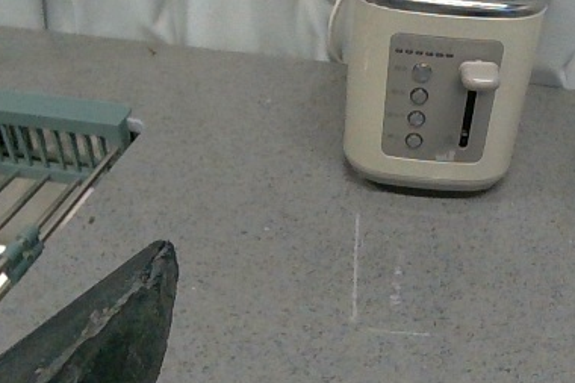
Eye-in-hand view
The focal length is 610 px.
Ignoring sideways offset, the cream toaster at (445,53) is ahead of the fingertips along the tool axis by 349 mm.
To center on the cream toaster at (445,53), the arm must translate right.
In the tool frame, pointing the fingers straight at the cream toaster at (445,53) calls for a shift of 51 mm right and 92 mm down.
